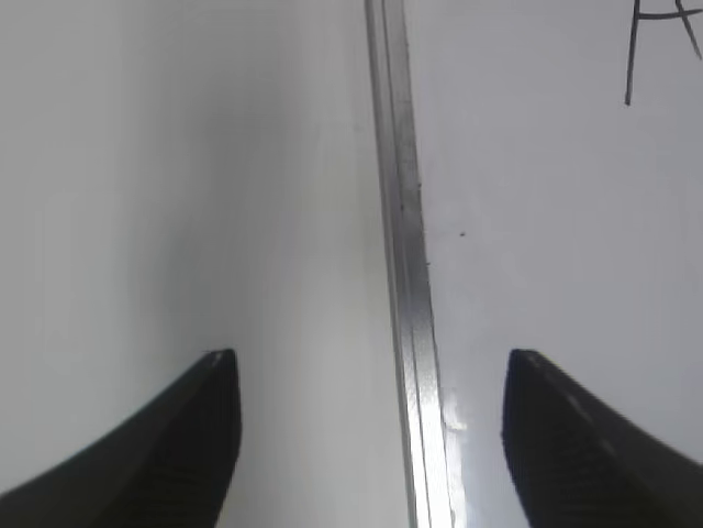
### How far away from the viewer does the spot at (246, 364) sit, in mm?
271 millimetres

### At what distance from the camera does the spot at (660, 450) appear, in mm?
79 millimetres

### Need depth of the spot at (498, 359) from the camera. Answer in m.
0.268 metres

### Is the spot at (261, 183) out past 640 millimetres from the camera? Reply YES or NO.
NO

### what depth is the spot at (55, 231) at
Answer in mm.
276 millimetres

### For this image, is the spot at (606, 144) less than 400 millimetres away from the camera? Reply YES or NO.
YES

